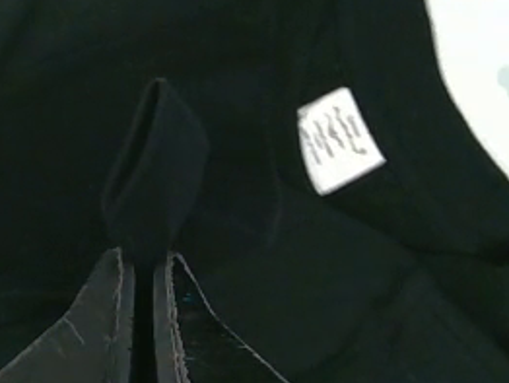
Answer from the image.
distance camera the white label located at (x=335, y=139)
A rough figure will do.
~27 centimeters
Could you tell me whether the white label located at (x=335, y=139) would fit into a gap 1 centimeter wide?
no
